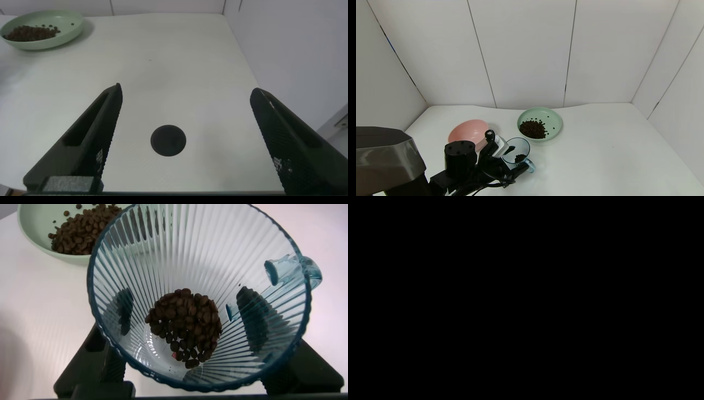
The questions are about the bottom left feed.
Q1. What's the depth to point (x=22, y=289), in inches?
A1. Approximately 8.5 inches.

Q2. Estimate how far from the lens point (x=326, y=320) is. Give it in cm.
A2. It's roughly 18.8 centimetres from the lens.

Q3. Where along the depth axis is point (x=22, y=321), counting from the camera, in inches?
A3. Maybe 7.8 inches.

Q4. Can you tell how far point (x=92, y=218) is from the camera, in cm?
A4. 22.4 centimetres or so.

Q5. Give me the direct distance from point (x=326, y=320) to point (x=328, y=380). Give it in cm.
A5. About 16.7 centimetres, straight-line.

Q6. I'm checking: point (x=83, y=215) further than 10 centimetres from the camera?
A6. Yep

